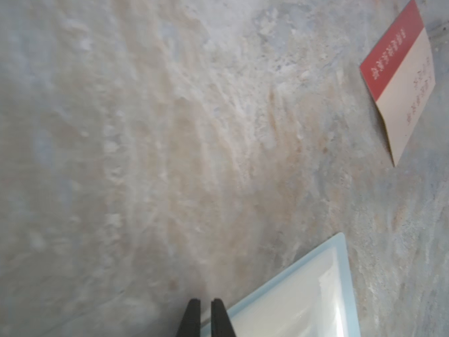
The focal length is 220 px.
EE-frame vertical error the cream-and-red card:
8.0 centimetres up.
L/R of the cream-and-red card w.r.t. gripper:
Right.
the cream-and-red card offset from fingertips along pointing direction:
16.4 centimetres.
